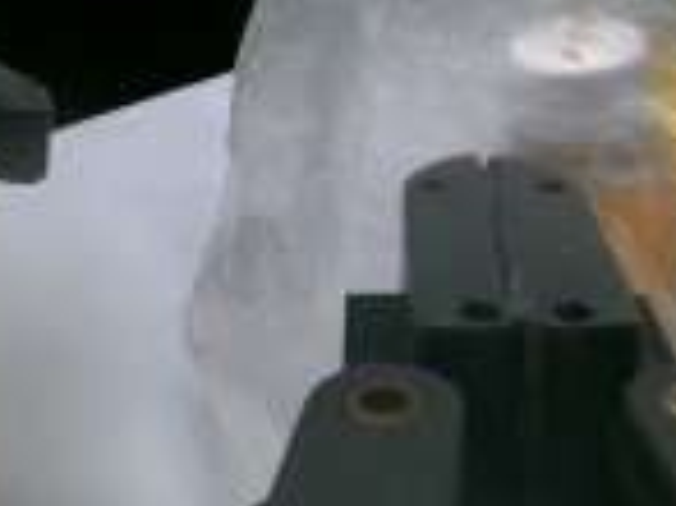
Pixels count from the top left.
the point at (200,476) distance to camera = 35.0 centimetres
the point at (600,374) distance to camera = 7.9 centimetres
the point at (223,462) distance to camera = 35.4 centimetres
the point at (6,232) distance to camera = 50.6 centimetres
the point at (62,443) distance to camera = 37.3 centimetres
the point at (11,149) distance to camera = 26.7 centimetres
